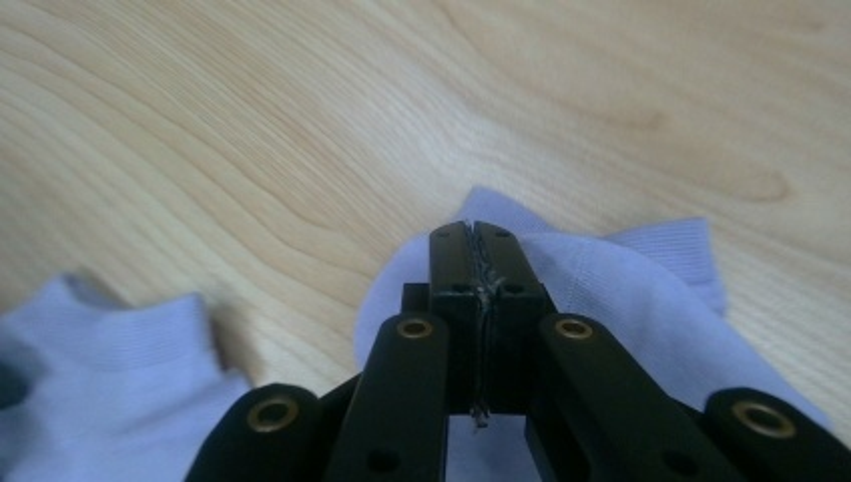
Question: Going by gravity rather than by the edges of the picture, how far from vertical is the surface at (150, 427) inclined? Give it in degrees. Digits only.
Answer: 61

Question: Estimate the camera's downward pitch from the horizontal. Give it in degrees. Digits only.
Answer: 71

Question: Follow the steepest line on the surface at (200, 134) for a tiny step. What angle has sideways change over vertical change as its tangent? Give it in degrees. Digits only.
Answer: 90

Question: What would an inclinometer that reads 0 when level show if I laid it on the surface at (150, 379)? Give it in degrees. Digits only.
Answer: 13

